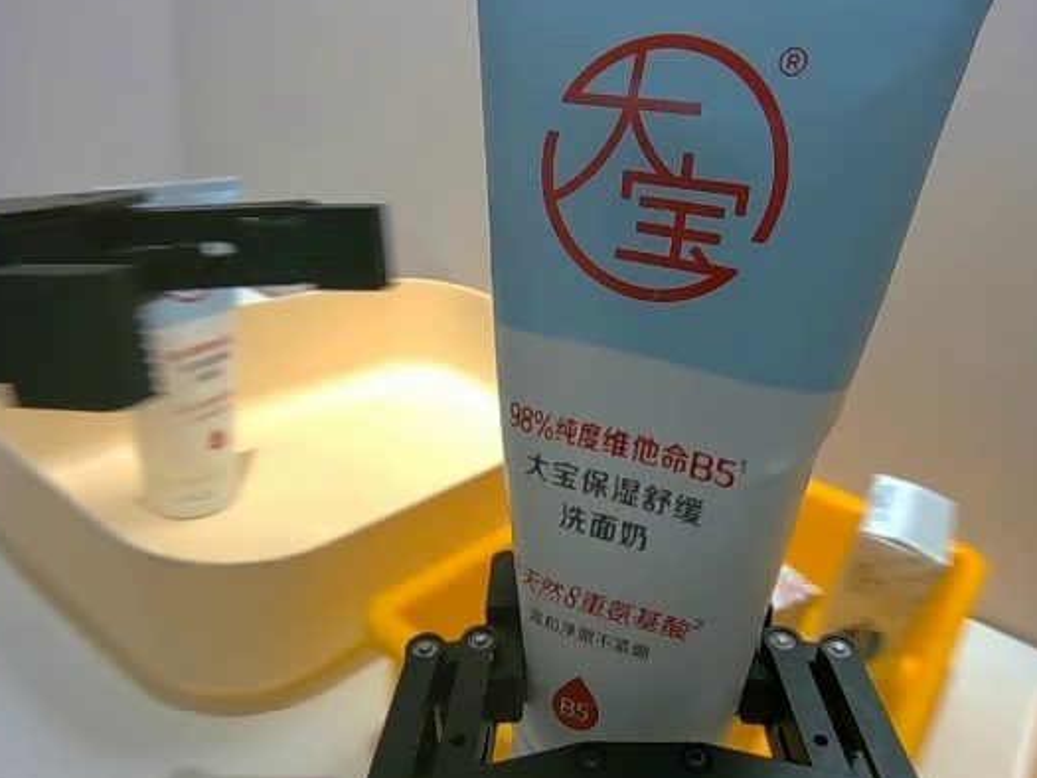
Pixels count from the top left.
gripper aperture needed for the red circular logo located at [686, 200]? In centimetres, please.
Answer:
3.6 cm
